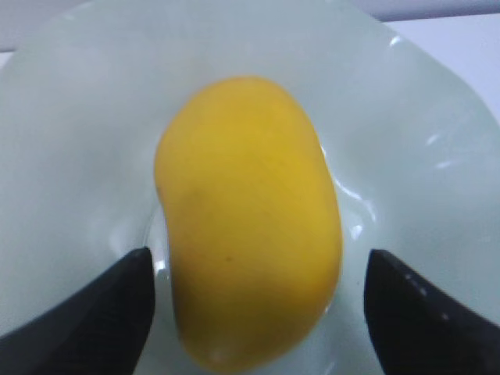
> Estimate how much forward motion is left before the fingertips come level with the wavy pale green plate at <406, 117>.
7.2 cm.
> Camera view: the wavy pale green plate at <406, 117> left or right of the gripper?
Right.
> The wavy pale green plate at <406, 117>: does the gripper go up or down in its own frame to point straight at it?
Up.
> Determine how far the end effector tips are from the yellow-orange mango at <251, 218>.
2.3 cm.
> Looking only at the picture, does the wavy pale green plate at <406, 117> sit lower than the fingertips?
No.
